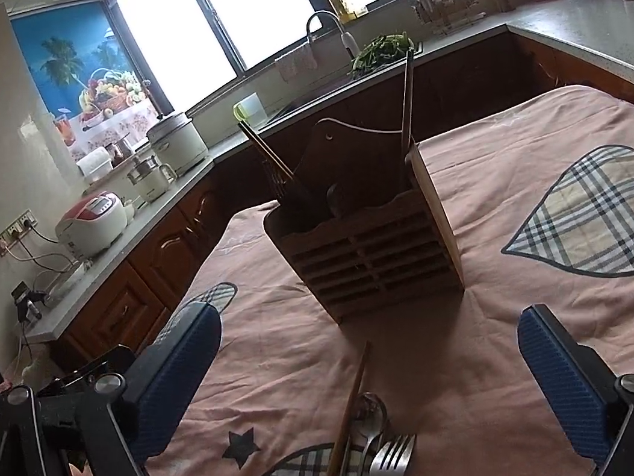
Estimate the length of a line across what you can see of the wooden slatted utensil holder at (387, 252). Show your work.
Real size ≈ 19.1 cm
Opposite edges: (315, 125), (389, 305)
Apparent size = √((389 - 315)² + (305 - 125)²) = 195 px
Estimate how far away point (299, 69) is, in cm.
196.1
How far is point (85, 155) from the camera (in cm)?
165.4
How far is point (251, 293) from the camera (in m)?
0.514
